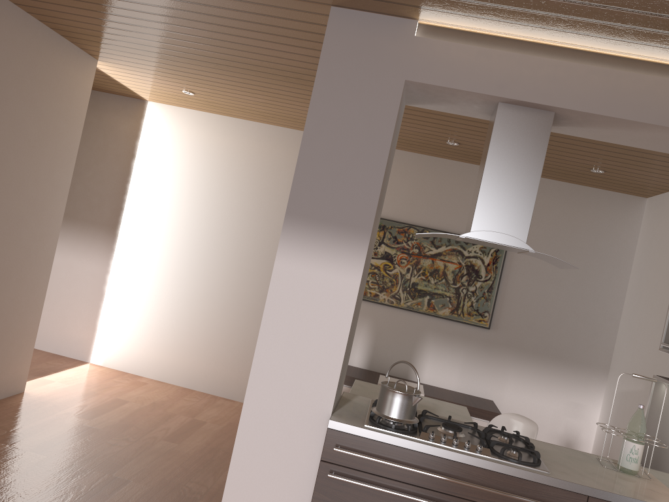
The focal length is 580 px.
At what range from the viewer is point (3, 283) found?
4.09 metres

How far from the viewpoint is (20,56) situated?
12.4ft

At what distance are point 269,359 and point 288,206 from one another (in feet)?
2.27

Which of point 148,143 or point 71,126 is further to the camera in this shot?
point 148,143

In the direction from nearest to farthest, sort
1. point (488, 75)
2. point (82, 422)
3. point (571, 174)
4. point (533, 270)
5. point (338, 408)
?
point (488, 75) → point (338, 408) → point (82, 422) → point (571, 174) → point (533, 270)

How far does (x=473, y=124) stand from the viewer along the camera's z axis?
4.06 metres

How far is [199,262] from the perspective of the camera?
5717 mm

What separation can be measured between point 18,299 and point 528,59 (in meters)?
3.83

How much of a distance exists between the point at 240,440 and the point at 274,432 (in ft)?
0.53

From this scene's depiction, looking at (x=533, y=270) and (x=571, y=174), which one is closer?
(x=571, y=174)

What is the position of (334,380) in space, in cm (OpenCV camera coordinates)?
(0, 57, 257)

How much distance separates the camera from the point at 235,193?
5.70 metres

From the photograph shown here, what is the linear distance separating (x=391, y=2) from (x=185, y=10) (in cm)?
123

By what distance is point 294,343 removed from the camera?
2.60 meters

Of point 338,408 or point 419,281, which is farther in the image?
point 419,281

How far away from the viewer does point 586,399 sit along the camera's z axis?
5232 mm

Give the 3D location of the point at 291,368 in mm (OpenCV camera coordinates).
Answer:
(-192, 526, 2600)

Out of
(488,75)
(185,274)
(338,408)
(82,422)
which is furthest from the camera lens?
(185,274)

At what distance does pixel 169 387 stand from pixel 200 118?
2651mm

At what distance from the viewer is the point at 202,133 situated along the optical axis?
5.76 metres

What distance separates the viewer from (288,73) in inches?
150

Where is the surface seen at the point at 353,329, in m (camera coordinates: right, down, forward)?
(0.09, 0.38, 2.81)

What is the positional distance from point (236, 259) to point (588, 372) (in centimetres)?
344
